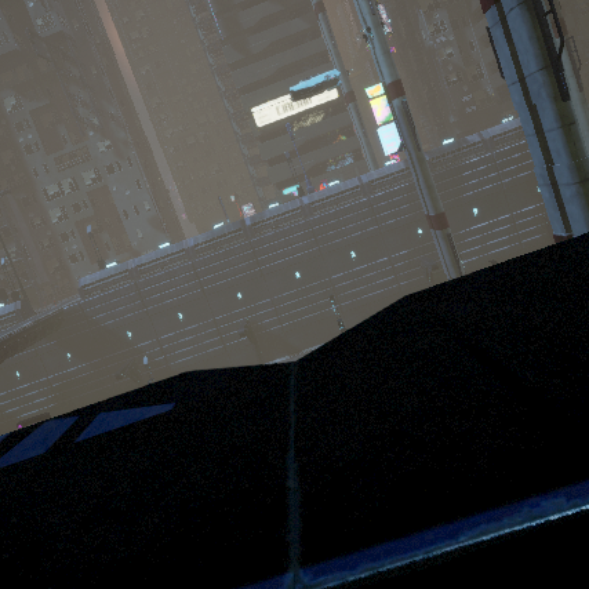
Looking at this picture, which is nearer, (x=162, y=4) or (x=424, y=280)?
(x=424, y=280)

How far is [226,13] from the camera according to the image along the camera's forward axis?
4853 centimetres

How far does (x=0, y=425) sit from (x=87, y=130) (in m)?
34.8

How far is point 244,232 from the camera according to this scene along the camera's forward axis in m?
42.1

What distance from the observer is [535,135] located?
14.3m

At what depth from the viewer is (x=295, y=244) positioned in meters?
42.1

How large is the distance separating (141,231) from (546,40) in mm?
51428

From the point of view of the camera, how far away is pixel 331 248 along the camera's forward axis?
42055 millimetres

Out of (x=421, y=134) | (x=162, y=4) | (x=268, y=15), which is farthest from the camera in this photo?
(x=162, y=4)

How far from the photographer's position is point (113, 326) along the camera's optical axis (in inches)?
1726

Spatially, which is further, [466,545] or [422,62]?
[422,62]

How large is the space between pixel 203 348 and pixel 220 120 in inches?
1864

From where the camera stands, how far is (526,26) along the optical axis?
12.3 metres

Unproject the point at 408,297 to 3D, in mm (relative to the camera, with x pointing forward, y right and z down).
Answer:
(1785, 453, 1)

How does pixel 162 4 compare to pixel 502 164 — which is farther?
pixel 162 4

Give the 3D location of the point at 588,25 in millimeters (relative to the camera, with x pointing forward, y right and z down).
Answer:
(50023, 35120, -32218)

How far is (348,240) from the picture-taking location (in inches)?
1649

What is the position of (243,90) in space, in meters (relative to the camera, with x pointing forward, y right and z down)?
(50.62, -6.21, -24.86)

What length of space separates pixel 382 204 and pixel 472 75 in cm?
2346

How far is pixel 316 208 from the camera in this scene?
41.6 m

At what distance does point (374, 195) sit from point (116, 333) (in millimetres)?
28668

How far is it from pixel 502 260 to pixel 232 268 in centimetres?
2581

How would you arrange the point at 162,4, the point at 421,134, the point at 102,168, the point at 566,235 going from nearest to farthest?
the point at 566,235
the point at 102,168
the point at 421,134
the point at 162,4
